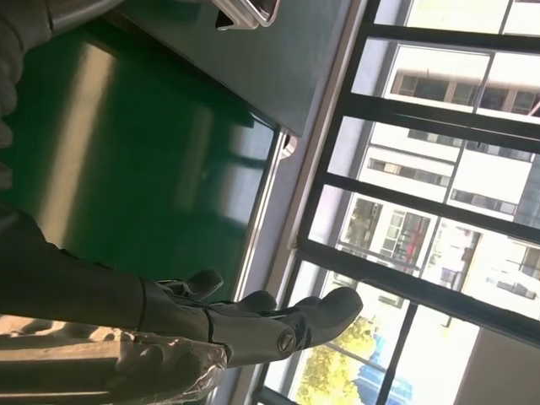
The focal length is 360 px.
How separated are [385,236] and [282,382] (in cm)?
135.4

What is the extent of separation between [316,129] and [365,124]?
59.8 centimetres

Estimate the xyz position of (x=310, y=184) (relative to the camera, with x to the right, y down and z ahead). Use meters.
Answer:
(0.270, -0.122, 2.475)

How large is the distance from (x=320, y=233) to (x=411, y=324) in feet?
2.833

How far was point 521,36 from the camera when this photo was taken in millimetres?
2340

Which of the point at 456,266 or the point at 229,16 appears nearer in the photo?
the point at 229,16

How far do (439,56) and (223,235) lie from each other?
2.610 metres

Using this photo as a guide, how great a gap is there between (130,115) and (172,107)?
0.211 feet

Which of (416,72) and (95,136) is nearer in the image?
(95,136)

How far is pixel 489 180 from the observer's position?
2.366 metres

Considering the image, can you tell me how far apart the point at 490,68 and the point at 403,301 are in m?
1.665

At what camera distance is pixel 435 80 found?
8.565 feet

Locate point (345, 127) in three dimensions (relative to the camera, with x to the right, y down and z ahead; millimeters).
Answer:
(562, -557, 2734)

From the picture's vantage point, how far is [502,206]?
7.596ft

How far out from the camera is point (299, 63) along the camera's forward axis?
0.601 m

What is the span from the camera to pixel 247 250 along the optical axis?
734 millimetres

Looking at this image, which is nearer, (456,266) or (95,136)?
(95,136)

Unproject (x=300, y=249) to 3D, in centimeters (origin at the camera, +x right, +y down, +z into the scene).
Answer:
(22.9, 35.1, 272.5)

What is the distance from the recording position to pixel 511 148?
7.611ft

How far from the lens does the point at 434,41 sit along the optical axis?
253.6cm

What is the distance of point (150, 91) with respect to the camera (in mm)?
395
